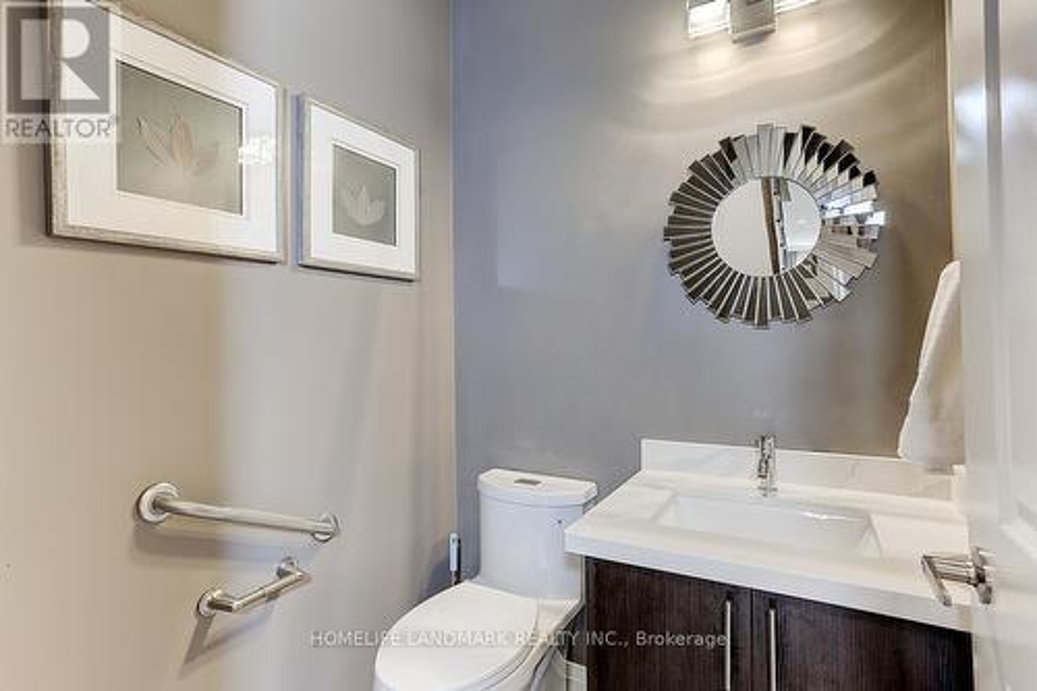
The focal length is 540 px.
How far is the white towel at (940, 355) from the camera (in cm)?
98.4
